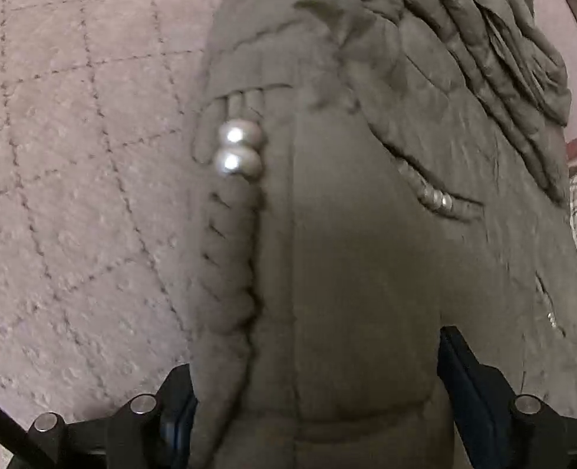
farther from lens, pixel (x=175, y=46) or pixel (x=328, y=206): Pixel (x=175, y=46).
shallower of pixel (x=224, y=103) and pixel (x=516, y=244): Pixel (x=224, y=103).
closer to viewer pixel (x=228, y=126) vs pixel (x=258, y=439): Pixel (x=258, y=439).
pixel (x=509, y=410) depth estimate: 63 mm.
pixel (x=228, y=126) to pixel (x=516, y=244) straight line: 266 mm.
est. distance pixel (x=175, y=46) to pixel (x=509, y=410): 172 mm.
